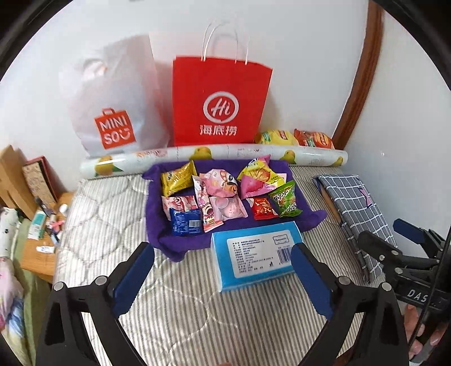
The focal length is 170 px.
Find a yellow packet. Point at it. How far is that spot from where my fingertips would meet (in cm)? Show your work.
Where the fingertips would meet: at (222, 241), depth ≈ 13.1 cm
Yellow packet: at (178, 179), depth ≈ 35.1 cm
Forward = object depth - fingertip depth = 35.1 - 13.1 = 22.0 cm
Right of the fingertips ≈ -9.2 cm
Down from the fingertips ≈ -6.9 cm
Straight-line distance = √(forward² + right² + down²) = √(22.0² + (-9.2)² + (-6.9)²) = 24.8 cm
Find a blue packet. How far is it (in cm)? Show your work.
Location: (186, 222)
Edge pixels: (171, 222), (201, 219)
Apparent span = √((201 - 171)² + (222 - 219)²) = 30 px
Real span ≈ 5.7 cm
Distance from the camera = focal length · real span / apparent span = 170 · 5.7 / 30 = 32.3 cm
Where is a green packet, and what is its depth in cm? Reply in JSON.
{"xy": [285, 198], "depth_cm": 35.0}
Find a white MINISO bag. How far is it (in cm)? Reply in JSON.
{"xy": [115, 112], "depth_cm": 28.9}
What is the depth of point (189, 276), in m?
0.272
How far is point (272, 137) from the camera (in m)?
0.516
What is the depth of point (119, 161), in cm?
35.7
